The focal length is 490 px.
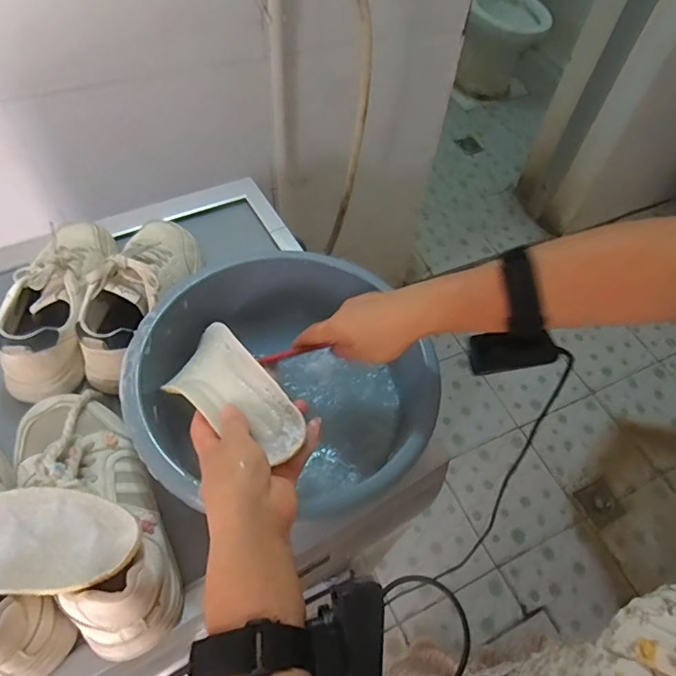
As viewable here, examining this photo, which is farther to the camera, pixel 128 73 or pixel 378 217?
pixel 378 217

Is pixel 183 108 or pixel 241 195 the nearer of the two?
pixel 241 195

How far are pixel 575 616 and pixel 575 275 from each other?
1270 mm

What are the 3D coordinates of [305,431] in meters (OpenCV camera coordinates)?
(-0.027, 0.077, 0.396)

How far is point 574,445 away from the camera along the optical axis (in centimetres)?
155.0

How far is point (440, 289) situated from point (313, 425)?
153mm

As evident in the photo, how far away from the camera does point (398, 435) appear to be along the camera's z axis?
1.664ft

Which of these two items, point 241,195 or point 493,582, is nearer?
point 241,195

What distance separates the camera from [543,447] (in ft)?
5.082

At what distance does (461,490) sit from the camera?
143.0 cm

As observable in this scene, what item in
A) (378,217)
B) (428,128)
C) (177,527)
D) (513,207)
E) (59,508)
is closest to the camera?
(59,508)

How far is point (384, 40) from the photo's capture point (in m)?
1.024

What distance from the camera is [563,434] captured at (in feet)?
5.101

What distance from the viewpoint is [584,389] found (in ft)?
5.549

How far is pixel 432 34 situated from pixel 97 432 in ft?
3.322

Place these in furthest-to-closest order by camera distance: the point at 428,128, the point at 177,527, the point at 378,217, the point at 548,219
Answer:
the point at 548,219 → the point at 378,217 → the point at 428,128 → the point at 177,527

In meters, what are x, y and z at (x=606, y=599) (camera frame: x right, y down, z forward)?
(0.705, 0.689, 1.278)

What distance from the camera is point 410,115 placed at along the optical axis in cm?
120.7

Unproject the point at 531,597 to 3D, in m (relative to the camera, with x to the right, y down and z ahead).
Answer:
(0.508, 0.681, 1.273)

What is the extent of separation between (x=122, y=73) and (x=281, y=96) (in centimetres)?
29.8

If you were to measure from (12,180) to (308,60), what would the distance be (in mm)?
602

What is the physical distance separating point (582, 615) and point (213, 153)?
4.772 feet

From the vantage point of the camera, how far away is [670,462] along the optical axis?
1481 mm
